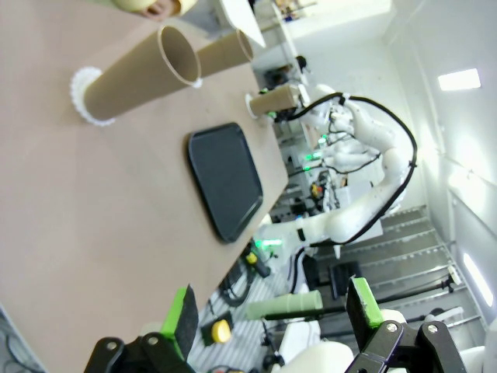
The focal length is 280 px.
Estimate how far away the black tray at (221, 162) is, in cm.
70.1
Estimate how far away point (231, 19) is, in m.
1.139
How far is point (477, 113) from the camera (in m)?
2.574
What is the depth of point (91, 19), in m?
0.365
